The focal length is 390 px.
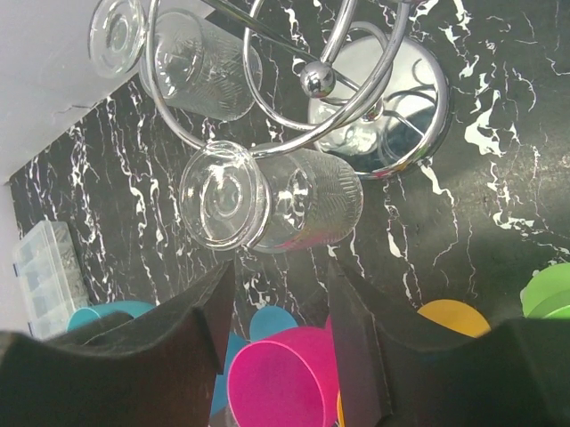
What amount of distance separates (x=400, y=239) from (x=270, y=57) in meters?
0.27

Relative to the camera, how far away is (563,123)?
1.029 ft

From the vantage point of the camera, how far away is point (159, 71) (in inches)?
10.55

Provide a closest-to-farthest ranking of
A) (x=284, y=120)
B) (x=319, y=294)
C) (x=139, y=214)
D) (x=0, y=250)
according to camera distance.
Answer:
(x=284, y=120)
(x=319, y=294)
(x=139, y=214)
(x=0, y=250)

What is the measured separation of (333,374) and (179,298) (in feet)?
0.64

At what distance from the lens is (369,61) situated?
0.38 meters

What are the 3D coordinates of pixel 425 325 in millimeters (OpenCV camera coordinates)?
(30, 24, 81)

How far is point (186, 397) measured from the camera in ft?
0.23

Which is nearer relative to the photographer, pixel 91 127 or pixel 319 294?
pixel 319 294

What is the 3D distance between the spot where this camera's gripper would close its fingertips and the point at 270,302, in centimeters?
33.4

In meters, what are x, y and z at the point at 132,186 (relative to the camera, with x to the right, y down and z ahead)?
(-0.240, -0.043, 0.605)

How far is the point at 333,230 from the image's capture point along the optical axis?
24.9cm

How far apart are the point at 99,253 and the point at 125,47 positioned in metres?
0.50

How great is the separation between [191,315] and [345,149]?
13.07 inches

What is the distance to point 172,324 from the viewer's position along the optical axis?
0.08 m

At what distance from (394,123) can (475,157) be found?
3.13 inches

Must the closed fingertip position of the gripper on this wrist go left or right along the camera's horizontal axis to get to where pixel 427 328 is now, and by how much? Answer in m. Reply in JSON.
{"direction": "right", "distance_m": 0.036}

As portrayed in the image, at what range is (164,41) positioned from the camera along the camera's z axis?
25.8cm

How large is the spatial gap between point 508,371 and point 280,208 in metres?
0.19

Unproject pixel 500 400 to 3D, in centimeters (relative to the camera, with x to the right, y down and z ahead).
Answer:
(1.9, 1.7, 3.4)

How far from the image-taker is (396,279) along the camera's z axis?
38.8cm

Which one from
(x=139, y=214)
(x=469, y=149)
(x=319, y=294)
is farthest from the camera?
(x=139, y=214)

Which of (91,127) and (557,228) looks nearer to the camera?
(557,228)

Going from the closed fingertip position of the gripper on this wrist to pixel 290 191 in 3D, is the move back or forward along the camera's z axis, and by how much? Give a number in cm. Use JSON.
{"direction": "forward", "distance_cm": 6.9}

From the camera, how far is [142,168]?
0.59m

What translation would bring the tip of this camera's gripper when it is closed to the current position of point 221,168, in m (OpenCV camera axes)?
(-0.025, -0.042, 0.047)

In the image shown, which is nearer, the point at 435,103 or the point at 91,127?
the point at 435,103
